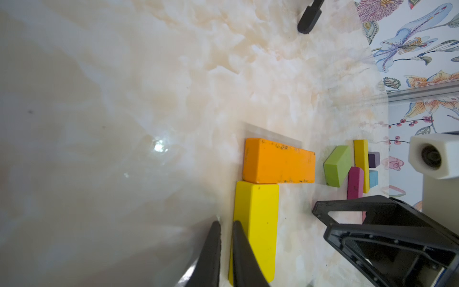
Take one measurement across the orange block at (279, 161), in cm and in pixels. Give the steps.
Actual size ≈ 2.8 cm
Edge pixels: (278, 183), (280, 143)
Apparent size = sqrt((280 - 278)^2 + (183 - 143)^2) = 40 px
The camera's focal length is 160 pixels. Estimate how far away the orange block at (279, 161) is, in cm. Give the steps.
Depth = focal length * actual size / apparent size = 160 * 2.8 / 40 = 11.2 cm
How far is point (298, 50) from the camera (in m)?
0.17
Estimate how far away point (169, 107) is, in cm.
8.2
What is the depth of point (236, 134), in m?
0.11
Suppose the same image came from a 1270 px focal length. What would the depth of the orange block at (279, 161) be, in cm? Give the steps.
Depth = focal length * actual size / apparent size = 1270 * 2.8 / 40 = 88.9 cm
